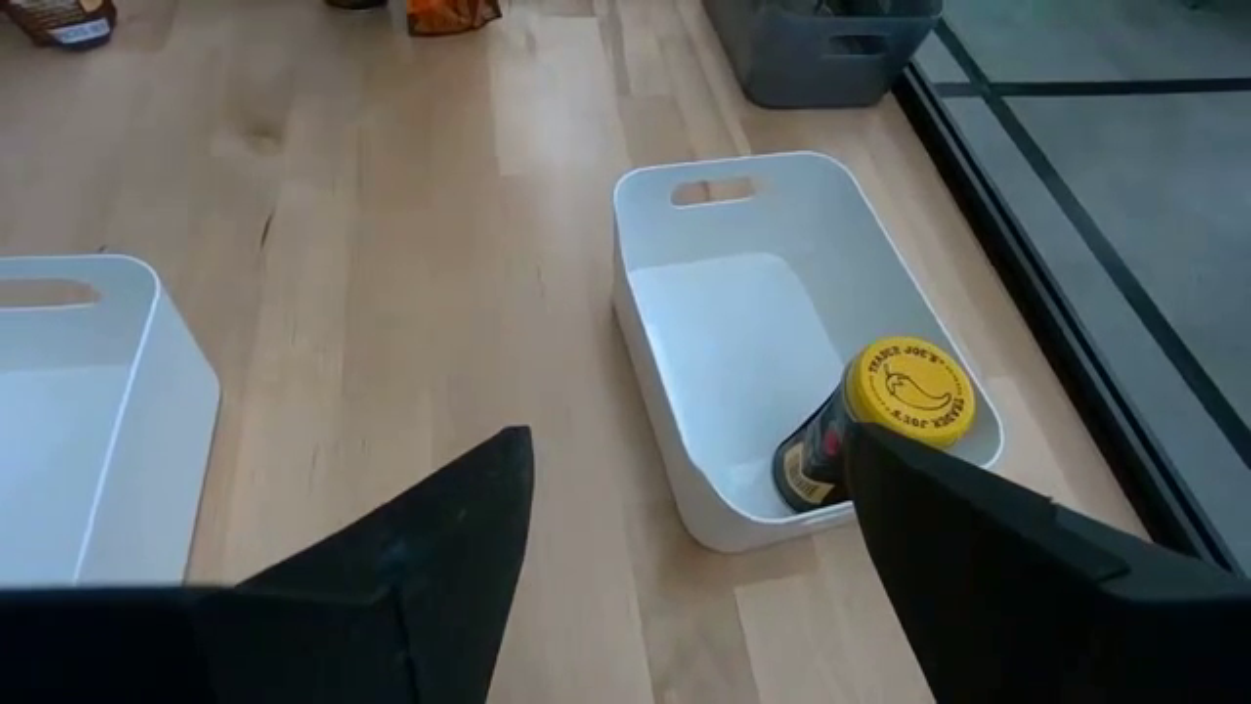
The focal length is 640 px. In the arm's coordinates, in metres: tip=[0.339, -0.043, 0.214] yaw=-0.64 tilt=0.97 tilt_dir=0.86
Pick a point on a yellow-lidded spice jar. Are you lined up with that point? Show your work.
Yellow-lidded spice jar: pixel (905, 390)
Where the gripper would land, going straight down: (597, 664)
Error right in the image ≈ 0.109 m
Error up in the image ≈ 0.081 m
Image right, in the arm's axes = (cos(yaw), sin(yaw)) = (cos(-0.64), sin(-0.64)) = (0.802, -0.597)
Image up, in the arm's axes = (-sin(yaw), cos(yaw)) = (0.597, 0.802)
Move = error right × image right + error up × image up = 0.109 × (0.802, -0.597) + 0.081 × (0.597, 0.802) = (0.136, 0.000) m
New position = tip + move = (0.339, -0.043) + (0.136, 0.000) = (0.475, -0.043) m
Distance to move = √(0.136² + 0.000²) = 0.136 m
Lined up (within 0.02 m)? 0.136 ≥ 0.02, so no
